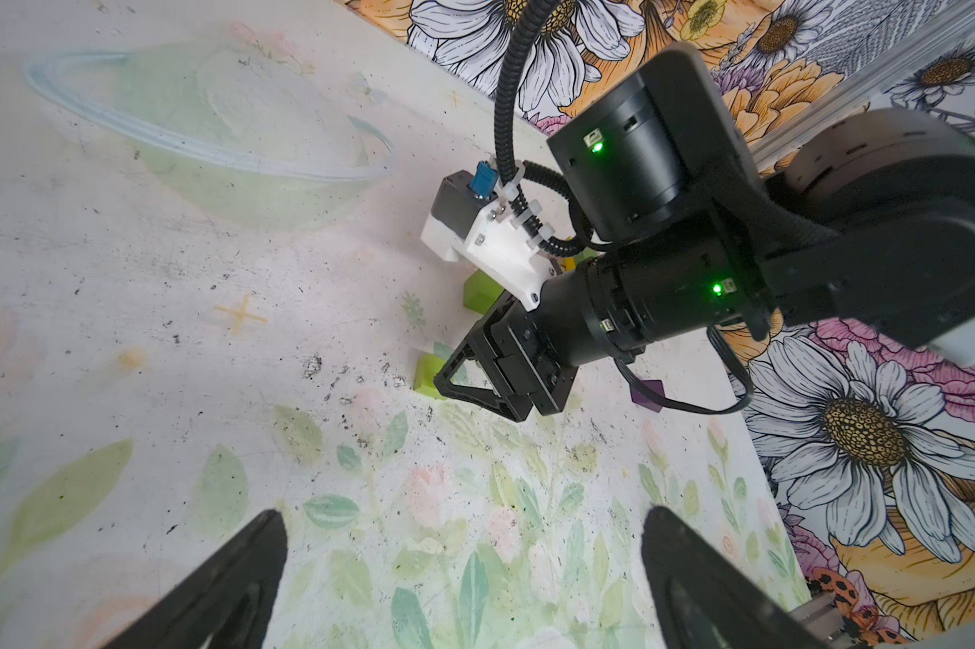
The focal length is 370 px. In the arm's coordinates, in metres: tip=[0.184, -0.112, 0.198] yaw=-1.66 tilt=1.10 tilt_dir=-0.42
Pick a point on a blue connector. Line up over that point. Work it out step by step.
Blue connector: at (483, 181)
Where the gripper would land: (294, 549)
Offset right in the image ~ 0.038 m
Offset up in the image ~ 0.183 m
Image right, in the arm's axes = (cos(yaw), sin(yaw)) = (cos(-1.66), sin(-1.66)) = (-0.089, -0.996)
Image up, in the arm's axes = (-sin(yaw), cos(yaw)) = (0.996, -0.089)
Move = offset right * image right + offset up * image up = 0.038 * (-0.089, -0.996) + 0.183 * (0.996, -0.089) = (0.179, -0.054) m
Goal = tip + move = (0.184, -0.112) + (0.179, -0.054) = (0.363, -0.166) m
Length of the move = sqrt(0.179**2 + (-0.054)**2) = 0.187 m
Lined up already (within 0.02 m)? 0.187 >= 0.02, so no
